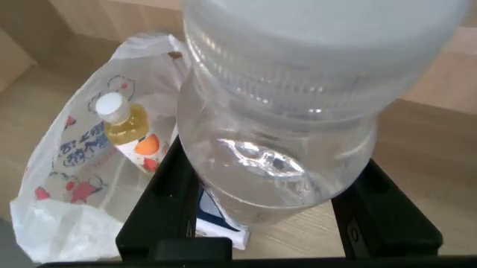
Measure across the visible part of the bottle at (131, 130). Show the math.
Real size ≈ 6.6 cm
Edge pixels: (116, 147), (146, 114)
Apparent size = √((146 − 116)² + (147 − 114)²) = 45 px
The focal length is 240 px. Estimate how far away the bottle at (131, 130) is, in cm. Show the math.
Depth = focal length × real size ÷ apparent size = 240 × 6.6 ÷ 45 = 35.2 cm
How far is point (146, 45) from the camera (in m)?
0.39
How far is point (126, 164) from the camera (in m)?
0.46
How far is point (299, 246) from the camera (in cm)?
36.6
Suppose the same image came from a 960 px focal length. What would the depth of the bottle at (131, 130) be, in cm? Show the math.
Depth = focal length × real size ÷ apparent size = 960 × 6.6 ÷ 45 = 140.8 cm
